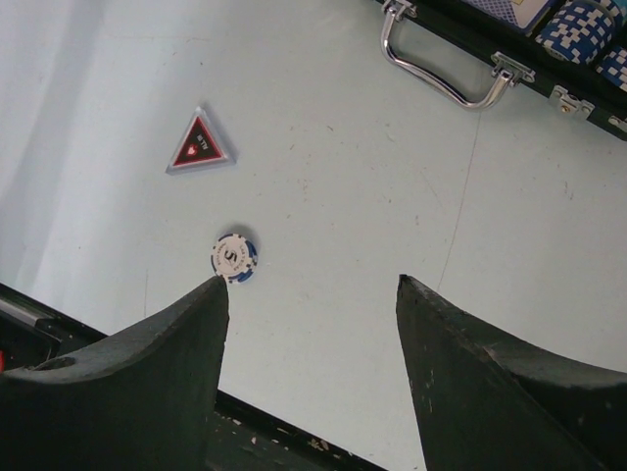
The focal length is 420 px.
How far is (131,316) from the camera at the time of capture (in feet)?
1.315

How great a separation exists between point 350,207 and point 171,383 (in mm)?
272

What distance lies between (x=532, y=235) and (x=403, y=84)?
15.8 cm

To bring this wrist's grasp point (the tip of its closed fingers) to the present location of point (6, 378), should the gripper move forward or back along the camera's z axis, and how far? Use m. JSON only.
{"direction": "back", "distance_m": 0.108}

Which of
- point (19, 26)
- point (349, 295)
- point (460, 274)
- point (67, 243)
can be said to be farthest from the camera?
point (19, 26)

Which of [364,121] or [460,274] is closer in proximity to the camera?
[460,274]

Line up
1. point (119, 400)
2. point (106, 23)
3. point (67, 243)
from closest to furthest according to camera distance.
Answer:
point (119, 400)
point (67, 243)
point (106, 23)

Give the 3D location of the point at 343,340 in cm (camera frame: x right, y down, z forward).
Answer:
(2.4, 8.2, 33.2)

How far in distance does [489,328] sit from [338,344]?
24.6 centimetres

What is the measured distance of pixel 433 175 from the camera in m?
0.330

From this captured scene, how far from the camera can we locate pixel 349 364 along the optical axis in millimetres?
327

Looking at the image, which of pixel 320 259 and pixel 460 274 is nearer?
pixel 460 274

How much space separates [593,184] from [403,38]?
18.8 centimetres

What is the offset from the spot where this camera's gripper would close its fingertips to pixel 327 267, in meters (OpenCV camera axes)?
(0.012, 0.008, 0.196)

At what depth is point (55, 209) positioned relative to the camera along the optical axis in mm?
457

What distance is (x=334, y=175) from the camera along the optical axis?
1.170ft

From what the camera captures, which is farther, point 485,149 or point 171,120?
point 171,120

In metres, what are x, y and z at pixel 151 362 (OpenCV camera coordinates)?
(-0.030, 0.023, 0.077)

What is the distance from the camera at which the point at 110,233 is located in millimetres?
426

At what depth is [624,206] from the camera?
11.17 inches

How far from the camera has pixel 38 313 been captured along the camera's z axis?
43.6 cm

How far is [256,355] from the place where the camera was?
35.3 cm

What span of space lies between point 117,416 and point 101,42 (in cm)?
52.6

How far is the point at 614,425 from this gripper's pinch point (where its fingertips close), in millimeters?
109

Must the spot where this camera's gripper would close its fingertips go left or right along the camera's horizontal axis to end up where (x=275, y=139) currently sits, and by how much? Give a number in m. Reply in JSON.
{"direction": "left", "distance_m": 0.033}

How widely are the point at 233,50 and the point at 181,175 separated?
13.3 cm

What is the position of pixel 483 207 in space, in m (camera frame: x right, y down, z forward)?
(0.127, -0.021, 0.313)
